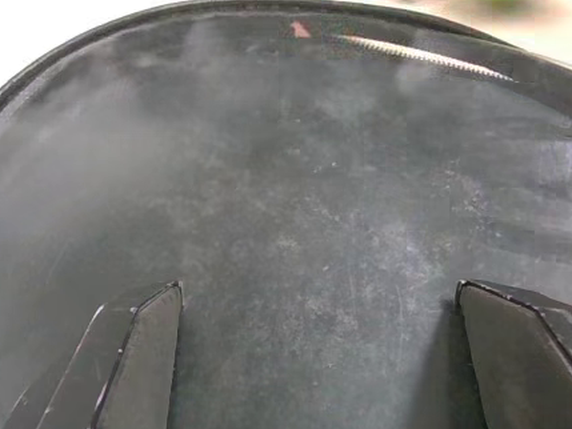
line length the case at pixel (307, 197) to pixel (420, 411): 5.8 centimetres.
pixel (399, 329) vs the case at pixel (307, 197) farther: The case at pixel (307, 197).
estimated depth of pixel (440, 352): 10.5 centimetres.
